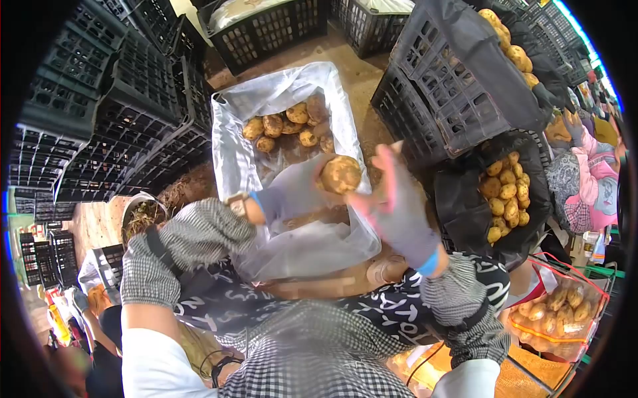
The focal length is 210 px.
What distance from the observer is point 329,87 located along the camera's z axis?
45.9cm

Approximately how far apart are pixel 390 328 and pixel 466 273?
23.7 centimetres

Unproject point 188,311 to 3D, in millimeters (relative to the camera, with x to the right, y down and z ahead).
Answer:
(-264, 213, 296)

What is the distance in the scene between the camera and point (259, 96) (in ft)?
1.67

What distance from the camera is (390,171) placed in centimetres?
26.5

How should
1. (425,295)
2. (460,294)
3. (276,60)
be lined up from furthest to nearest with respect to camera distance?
(276,60)
(425,295)
(460,294)

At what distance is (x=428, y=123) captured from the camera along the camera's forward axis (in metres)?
0.49

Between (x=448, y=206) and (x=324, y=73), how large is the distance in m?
0.50

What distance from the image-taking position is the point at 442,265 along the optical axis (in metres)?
0.23

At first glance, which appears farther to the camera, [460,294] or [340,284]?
[340,284]

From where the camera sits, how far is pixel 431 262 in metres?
0.23

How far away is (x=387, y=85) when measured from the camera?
58.2 cm

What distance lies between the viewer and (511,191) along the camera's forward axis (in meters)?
0.50

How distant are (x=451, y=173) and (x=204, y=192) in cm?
92.3

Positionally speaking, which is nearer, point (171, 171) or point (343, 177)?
point (343, 177)

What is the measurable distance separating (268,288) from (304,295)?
152mm

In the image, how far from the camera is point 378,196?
0.26 m

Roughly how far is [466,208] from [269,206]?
49.8 cm

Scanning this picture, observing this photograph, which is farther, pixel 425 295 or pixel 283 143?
pixel 283 143

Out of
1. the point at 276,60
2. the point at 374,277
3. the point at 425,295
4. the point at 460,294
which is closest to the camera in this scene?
the point at 460,294

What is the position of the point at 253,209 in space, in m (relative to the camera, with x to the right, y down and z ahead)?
(-0.097, 0.008, 0.273)

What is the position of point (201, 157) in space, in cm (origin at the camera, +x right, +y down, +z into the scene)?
(-52.7, -19.7, 76.0)

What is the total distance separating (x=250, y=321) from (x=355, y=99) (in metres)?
0.86
